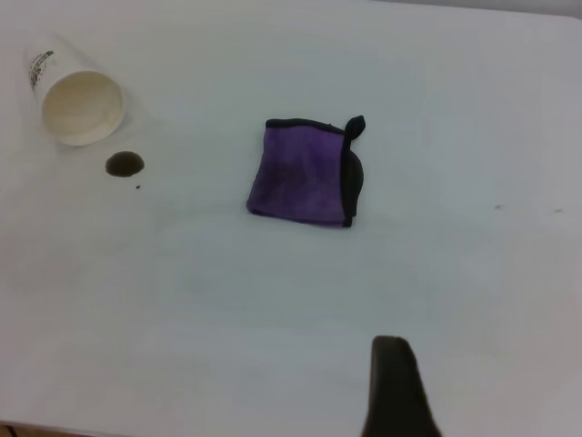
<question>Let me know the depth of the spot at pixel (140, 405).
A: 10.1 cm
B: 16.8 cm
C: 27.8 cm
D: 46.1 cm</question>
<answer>D: 46.1 cm</answer>
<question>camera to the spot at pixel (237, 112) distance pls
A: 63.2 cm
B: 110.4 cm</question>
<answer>A: 63.2 cm</answer>
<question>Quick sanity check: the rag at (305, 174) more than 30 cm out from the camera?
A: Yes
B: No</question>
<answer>A: Yes</answer>
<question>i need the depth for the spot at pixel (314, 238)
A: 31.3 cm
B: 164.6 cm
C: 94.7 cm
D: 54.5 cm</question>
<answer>D: 54.5 cm</answer>
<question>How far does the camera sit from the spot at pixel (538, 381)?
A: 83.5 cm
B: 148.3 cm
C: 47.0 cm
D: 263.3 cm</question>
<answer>C: 47.0 cm</answer>
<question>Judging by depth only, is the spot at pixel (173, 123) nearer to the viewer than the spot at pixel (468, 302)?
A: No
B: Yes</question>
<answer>A: No</answer>
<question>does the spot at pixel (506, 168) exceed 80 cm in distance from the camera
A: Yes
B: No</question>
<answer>B: No</answer>
